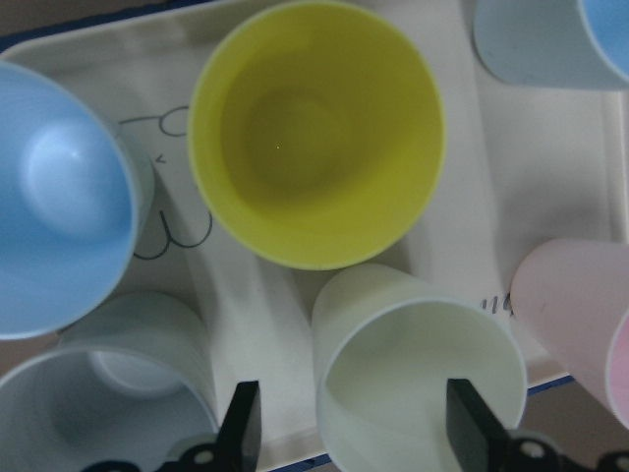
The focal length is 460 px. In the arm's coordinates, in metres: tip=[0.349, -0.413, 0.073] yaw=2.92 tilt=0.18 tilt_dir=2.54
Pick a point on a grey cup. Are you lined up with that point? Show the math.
Grey cup: pixel (108, 383)
Spot straight below the gripper: (317, 323)
Offset right in the image: about -0.103 m
Offset up in the image: about -0.022 m
Image right, in the arm's axes = (cos(yaw), sin(yaw)) = (cos(2.92), sin(2.92)) = (-0.976, 0.220)
Image up, in the arm's axes = (-sin(yaw), cos(yaw)) = (-0.220, -0.976)
Move = offset right * image right + offset up * image up = -0.103 * (-0.976, 0.220) + (-0.022) * (-0.220, -0.976) = (0.105, -0.001) m
New position = tip + move = (0.349, -0.413) + (0.105, -0.001) = (0.454, -0.414) m
Distance to move = sqrt(0.105^2 + (-0.001)^2) = 0.105 m
Lined up (within 0.02 m)? 0.105 >= 0.02, so no
